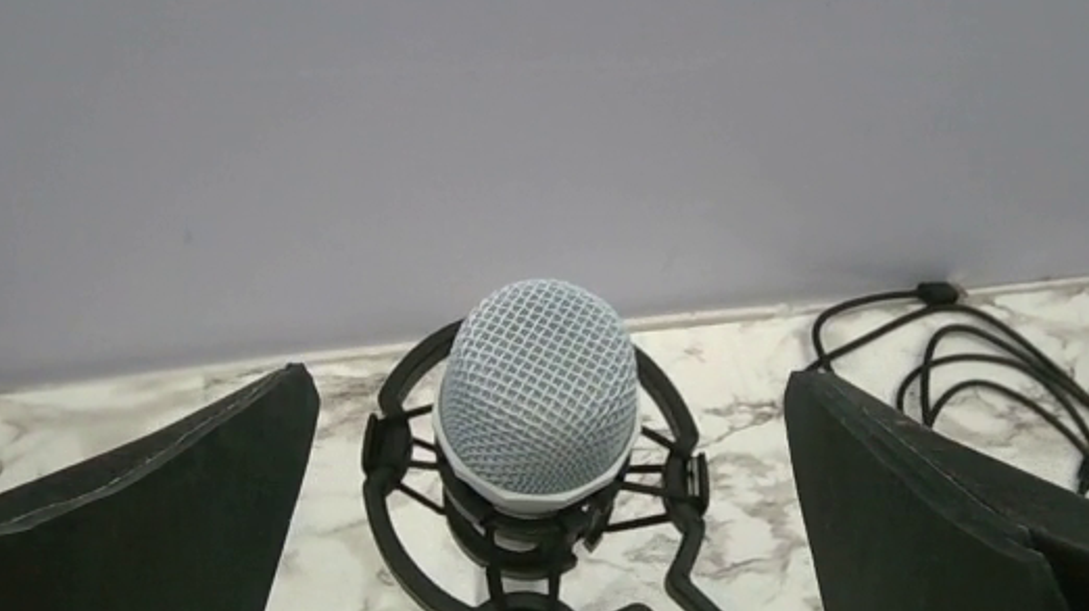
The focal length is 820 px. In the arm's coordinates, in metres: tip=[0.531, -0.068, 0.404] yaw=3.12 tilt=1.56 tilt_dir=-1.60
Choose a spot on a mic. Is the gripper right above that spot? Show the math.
Mic: pixel (535, 390)
Spot straight below the gripper: (541, 474)
Offset right in the picture ~ -0.003 m
Offset up in the picture ~ 0.010 m
Picture right, in the arm's axes = (cos(yaw), sin(yaw)) = (cos(3.12), sin(3.12)) = (-1.000, 0.022)
Picture up, in the arm's axes = (-sin(yaw), cos(yaw)) = (-0.022, -1.000)
Move = offset right * picture right + offset up * picture up = -0.003 * (-1.000, 0.022) + 0.010 * (-0.022, -1.000) = (0.003, -0.010) m
Target = tip + move = (0.531, -0.068) + (0.003, -0.010) = (0.534, -0.078) m
Distance to move = sqrt(0.003**2 + (-0.010)**2) = 0.010 m
Lined up (within 0.02 m)? 0.010 < 0.02, so yes
